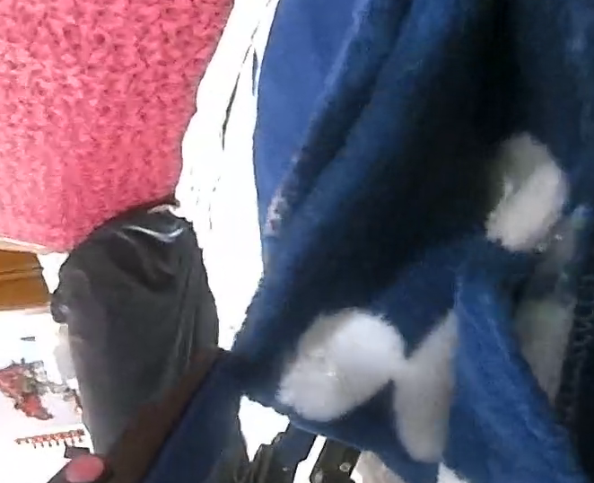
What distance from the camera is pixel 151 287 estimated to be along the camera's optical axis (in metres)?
0.76

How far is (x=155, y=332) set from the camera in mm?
737

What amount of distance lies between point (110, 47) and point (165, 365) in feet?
1.41

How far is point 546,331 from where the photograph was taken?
0.10 meters

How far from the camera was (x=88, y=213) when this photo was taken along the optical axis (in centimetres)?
76.9

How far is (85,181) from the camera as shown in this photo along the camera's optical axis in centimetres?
68.4

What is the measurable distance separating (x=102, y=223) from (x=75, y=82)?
0.35m

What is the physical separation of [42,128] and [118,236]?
0.850ft

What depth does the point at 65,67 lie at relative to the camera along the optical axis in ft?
1.55

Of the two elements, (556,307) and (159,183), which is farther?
(159,183)

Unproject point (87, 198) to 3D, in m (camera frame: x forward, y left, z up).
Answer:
(0.732, 0.299, 0.056)

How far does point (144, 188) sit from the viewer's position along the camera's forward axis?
2.407 ft

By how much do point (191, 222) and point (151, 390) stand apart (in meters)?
0.24

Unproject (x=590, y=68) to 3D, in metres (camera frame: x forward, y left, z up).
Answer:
(0.090, -0.055, 0.034)

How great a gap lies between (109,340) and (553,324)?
28.50 inches

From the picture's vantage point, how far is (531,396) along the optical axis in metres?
0.09

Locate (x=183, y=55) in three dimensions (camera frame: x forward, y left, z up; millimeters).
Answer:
(485, 112, 169)

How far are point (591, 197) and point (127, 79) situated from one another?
487 millimetres

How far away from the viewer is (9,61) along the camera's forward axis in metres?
0.45
